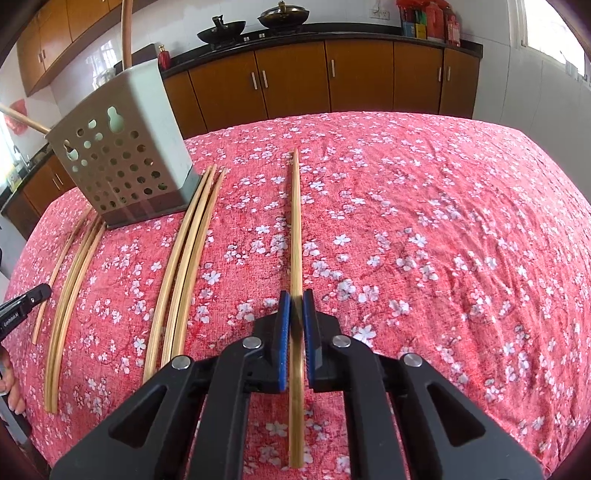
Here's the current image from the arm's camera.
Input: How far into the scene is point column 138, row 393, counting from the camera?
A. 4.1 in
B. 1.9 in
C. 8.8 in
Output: B.
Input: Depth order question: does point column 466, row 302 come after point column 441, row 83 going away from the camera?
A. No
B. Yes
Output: A.
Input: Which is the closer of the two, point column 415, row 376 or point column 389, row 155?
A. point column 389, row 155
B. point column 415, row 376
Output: B.
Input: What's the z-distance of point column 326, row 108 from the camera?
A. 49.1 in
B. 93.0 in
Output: A.
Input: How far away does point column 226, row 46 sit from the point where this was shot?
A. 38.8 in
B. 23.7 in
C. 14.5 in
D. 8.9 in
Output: A.
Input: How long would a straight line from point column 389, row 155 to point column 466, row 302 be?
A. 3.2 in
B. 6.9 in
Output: B.
